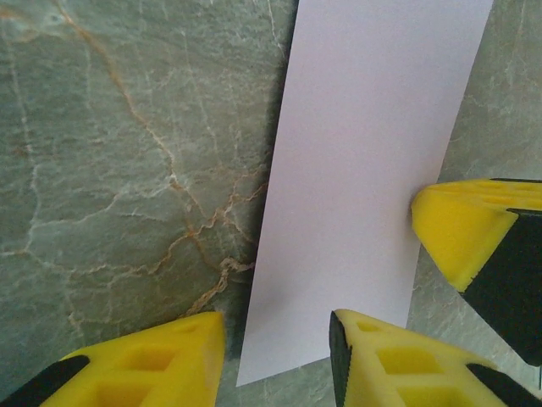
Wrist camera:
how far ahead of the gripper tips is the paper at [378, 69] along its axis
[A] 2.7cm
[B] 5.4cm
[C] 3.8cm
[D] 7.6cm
B
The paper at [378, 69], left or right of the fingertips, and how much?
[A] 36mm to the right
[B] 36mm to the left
A
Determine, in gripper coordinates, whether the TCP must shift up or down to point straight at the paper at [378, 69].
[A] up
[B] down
A
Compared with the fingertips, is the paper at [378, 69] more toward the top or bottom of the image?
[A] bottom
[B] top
B
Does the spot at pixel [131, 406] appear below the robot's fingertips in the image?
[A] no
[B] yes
B
